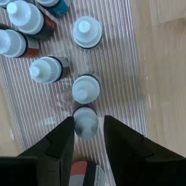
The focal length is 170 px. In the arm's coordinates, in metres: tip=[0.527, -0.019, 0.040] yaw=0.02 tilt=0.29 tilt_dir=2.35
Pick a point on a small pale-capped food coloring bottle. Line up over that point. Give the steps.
Small pale-capped food coloring bottle: pixel (86, 120)
Going straight down, the gripper lands at: (90, 123)
Gap right in the picture ≈ -0.002 m
Gap up in the picture ≈ 0.004 m
Picture right, in the arm's axes = (cos(yaw), sin(yaw)) = (cos(0.02), sin(0.02)) = (1.000, 0.020)
Picture up, in the arm's axes = (-sin(yaw), cos(yaw)) = (-0.020, 1.000)
Move = gap right * picture right + gap up * picture up = -0.002 * (1.000, 0.020) + 0.004 * (-0.020, 1.000) = (-0.002, 0.004) m
Goal = tip + move = (0.527, -0.019) + (-0.002, 0.004) = (0.525, -0.015) m
Distance to move = sqrt((-0.002)^2 + 0.004^2) = 0.004 m
Lined up before moving (within 0.02 m)? 0.004 < 0.02, so yes
